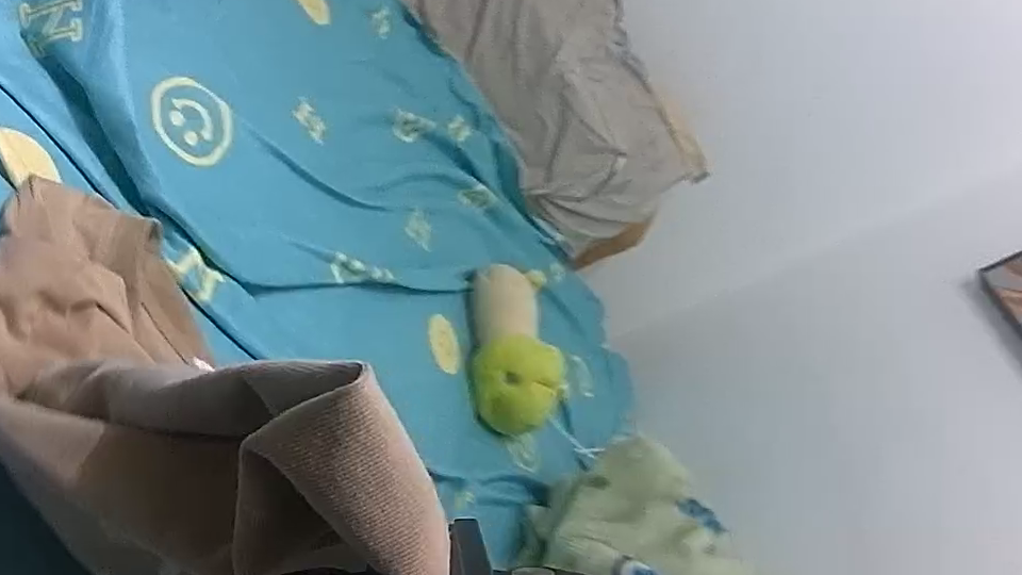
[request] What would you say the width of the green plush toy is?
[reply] Close to 9.4 cm.
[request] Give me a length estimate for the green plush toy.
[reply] Around 19.6 cm long.
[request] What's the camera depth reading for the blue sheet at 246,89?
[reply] The depth is 64.6 cm.
